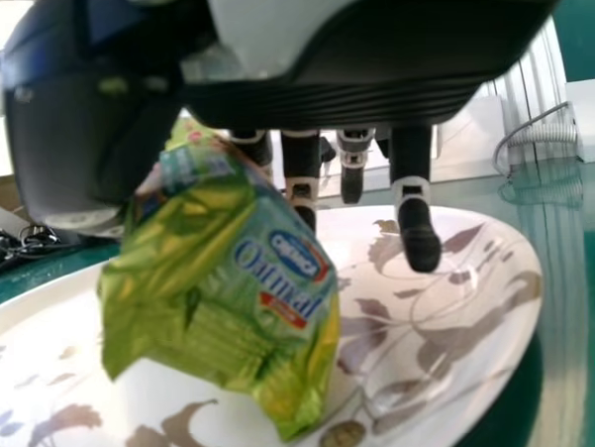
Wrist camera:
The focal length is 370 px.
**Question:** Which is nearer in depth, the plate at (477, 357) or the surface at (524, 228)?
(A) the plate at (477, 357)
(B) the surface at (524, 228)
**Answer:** A

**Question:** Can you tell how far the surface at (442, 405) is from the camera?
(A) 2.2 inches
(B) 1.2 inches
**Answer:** A

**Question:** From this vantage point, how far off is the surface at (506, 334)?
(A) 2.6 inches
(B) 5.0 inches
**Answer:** A

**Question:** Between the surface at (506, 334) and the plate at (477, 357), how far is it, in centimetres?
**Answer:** 0.8 centimetres

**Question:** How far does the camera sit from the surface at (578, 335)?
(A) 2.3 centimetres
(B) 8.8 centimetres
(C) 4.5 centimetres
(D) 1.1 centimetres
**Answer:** B

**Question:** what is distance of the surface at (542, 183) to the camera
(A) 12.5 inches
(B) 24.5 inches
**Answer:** A

